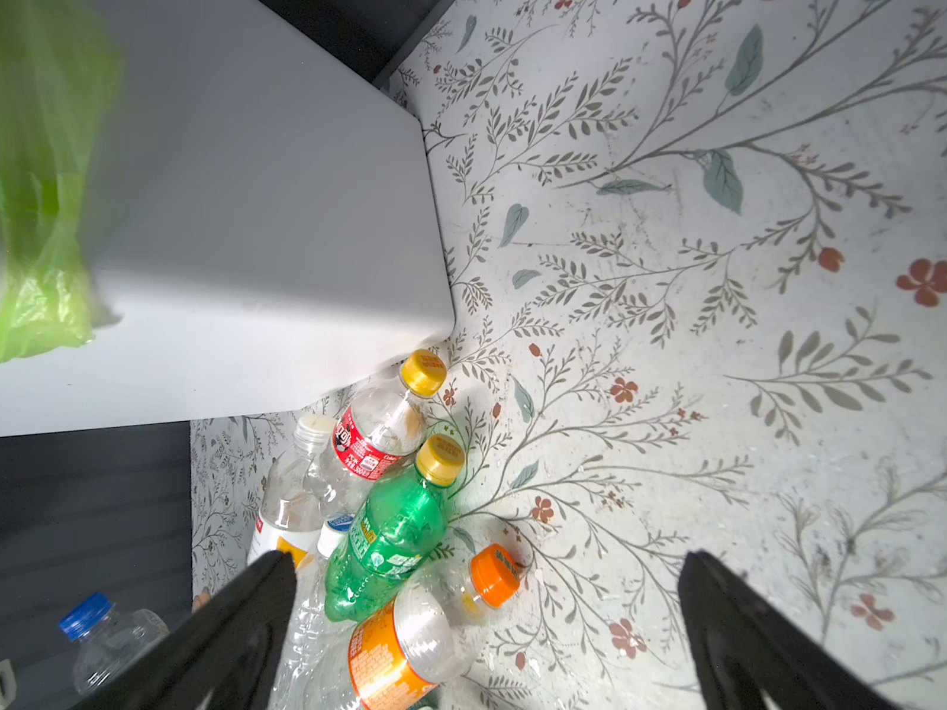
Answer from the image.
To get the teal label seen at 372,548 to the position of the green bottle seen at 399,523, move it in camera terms 0.019 metres to the right, 0.018 metres up and 0.005 metres back.
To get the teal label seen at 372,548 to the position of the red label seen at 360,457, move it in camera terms 0.015 metres to the left, 0.052 metres up and 0.021 metres forward.
